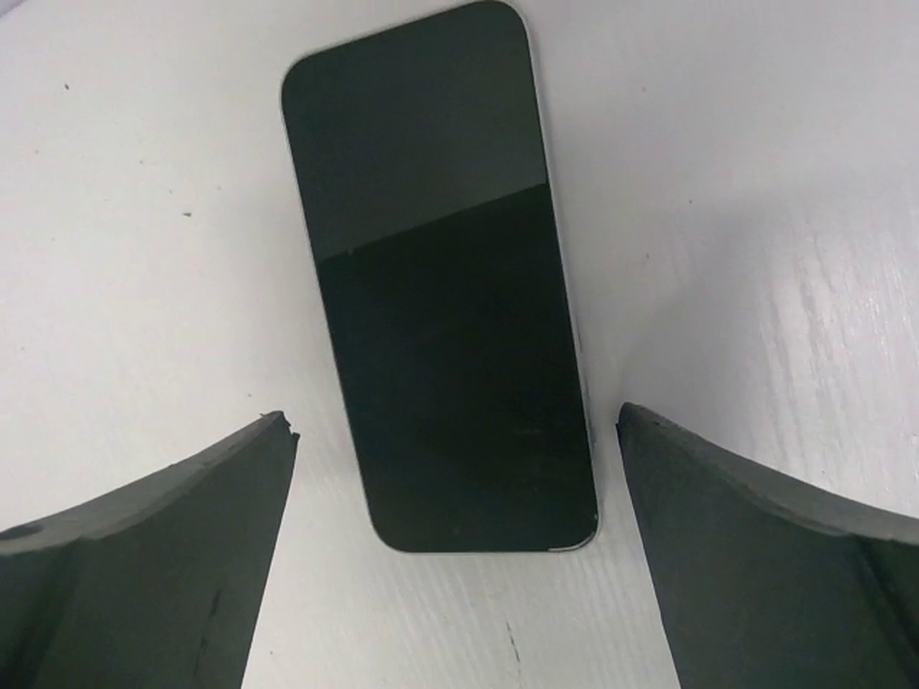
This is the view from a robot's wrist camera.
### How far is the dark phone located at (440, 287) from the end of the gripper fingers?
1.4 inches.

